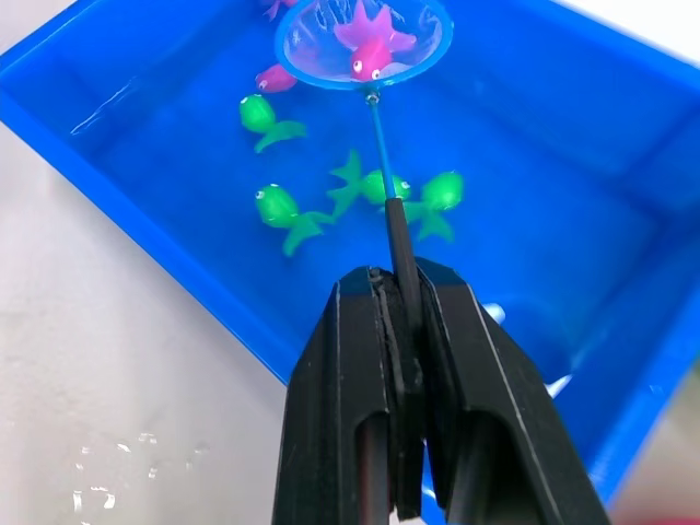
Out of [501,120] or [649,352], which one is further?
[501,120]

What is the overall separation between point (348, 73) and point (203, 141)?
0.110 m

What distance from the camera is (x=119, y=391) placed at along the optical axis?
0.717ft

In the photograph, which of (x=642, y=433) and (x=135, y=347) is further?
(x=135, y=347)

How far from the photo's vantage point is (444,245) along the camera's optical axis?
0.682ft

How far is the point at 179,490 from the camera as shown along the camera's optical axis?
7.90 inches

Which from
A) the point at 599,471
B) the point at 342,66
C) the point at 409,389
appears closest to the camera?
the point at 409,389

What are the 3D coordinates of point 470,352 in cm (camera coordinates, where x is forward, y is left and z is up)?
(6.1, -1.7, -1.3)

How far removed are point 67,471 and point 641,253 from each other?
0.294 metres

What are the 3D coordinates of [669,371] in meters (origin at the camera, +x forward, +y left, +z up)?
(0.123, -0.093, -0.033)

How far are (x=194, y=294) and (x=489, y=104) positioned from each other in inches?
7.11

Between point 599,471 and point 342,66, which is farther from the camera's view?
point 342,66

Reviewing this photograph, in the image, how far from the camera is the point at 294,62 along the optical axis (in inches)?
6.97

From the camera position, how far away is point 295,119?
0.787ft

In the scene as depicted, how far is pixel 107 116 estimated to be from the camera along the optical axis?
23.0 centimetres

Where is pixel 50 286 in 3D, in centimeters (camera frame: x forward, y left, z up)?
(24.0, 16.9, -1.5)

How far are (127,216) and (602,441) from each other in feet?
0.568

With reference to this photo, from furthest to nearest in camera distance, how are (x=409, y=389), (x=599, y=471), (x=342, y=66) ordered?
(x=342, y=66)
(x=599, y=471)
(x=409, y=389)

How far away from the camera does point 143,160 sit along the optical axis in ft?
0.783

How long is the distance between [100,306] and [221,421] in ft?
0.312

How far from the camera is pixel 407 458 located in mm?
64

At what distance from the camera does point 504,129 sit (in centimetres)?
22.9

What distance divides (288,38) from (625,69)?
5.63 inches
